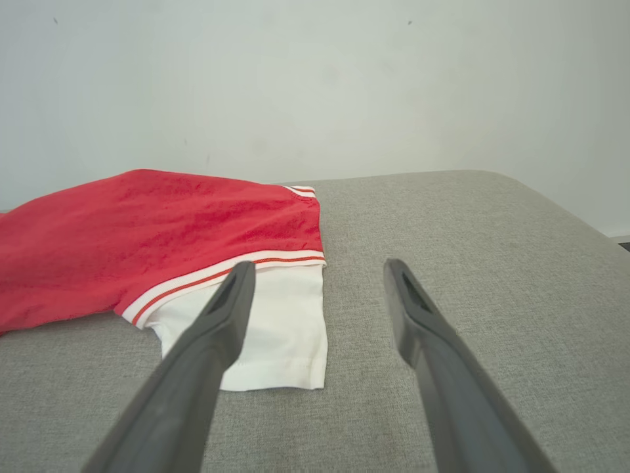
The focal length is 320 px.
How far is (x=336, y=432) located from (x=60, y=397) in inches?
6.71

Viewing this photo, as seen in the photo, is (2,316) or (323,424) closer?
(323,424)

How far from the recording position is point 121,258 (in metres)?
0.235

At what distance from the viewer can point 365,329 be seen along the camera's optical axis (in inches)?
8.60

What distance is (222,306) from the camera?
0.293 ft

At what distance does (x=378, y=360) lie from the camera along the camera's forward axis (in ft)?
0.652

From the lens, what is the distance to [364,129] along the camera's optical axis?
2.052 feet

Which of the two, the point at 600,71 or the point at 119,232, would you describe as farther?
the point at 600,71

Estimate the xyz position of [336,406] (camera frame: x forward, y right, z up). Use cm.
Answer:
(17.8, 1.3, -9.8)

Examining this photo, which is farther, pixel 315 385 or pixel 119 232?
pixel 119 232

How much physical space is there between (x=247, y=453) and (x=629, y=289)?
1.028 ft

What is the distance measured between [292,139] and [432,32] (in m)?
0.300

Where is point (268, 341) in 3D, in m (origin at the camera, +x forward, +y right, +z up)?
(0.200, -0.030, -0.066)

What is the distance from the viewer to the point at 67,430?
0.578ft

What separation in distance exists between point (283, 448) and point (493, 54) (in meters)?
0.684

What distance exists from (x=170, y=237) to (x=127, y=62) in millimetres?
468

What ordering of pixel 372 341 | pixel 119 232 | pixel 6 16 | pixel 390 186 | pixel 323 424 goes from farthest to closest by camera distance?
pixel 6 16 → pixel 390 186 → pixel 119 232 → pixel 372 341 → pixel 323 424

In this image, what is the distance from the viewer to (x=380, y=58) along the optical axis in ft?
1.873

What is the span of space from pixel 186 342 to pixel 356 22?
609 mm

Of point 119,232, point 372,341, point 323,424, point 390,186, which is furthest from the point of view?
point 390,186

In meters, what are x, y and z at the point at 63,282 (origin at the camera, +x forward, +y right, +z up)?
(0.230, -0.177, -0.032)

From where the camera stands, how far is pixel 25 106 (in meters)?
0.579

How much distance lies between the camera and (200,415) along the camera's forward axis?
6.7 cm
